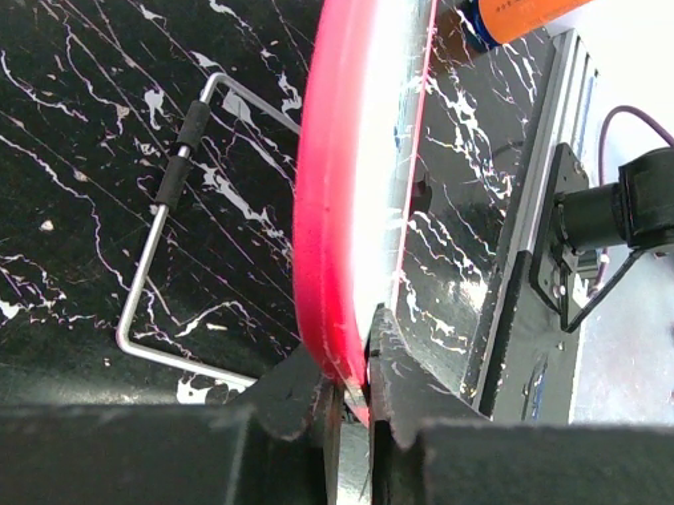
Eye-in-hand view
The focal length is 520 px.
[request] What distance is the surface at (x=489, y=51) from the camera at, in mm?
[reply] 509 mm
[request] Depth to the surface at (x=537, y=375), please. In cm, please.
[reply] 46.1 cm
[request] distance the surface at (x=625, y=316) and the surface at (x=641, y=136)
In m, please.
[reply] 0.330 m
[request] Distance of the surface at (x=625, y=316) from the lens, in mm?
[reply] 631 mm
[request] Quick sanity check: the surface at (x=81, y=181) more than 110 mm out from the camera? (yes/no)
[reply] Yes
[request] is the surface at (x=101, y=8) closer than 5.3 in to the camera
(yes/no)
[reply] No
